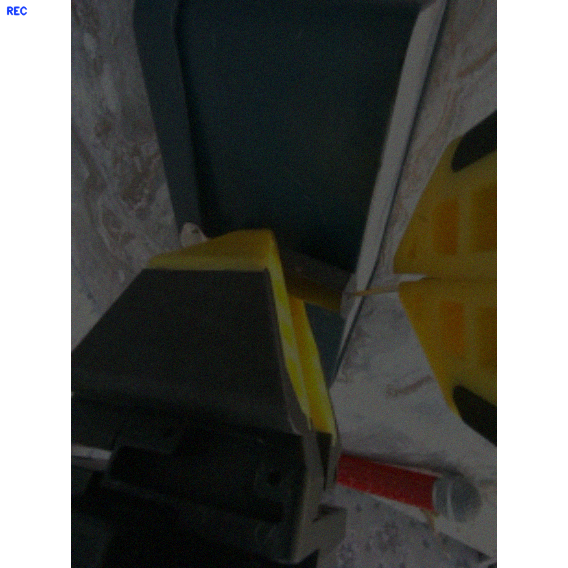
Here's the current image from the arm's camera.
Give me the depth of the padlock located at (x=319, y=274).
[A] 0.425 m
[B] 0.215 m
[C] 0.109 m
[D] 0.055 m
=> [C]
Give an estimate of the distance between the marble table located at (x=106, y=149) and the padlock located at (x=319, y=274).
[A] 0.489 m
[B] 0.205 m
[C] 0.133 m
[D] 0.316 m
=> [D]
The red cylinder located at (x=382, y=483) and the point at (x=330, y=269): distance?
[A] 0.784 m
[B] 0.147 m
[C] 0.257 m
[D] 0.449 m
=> [D]
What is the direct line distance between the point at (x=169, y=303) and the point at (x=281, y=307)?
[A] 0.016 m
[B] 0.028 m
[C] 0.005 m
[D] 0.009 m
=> [B]
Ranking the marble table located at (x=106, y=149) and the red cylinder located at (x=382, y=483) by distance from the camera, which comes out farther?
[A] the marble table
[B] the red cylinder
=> [B]
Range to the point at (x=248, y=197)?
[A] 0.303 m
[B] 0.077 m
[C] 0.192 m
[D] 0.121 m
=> [D]
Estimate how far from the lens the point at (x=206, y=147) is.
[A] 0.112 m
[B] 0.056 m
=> [A]
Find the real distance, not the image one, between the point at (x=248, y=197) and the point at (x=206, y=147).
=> 0.021 m
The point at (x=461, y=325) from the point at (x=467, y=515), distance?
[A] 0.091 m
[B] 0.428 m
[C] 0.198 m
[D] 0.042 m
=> [B]
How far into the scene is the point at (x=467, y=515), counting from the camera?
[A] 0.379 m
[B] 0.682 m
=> [A]
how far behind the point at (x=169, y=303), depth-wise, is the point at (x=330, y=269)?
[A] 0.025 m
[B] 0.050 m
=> [A]
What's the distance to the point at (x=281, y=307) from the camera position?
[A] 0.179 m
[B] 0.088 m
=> [B]
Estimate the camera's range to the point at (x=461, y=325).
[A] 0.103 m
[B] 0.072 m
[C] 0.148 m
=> [B]
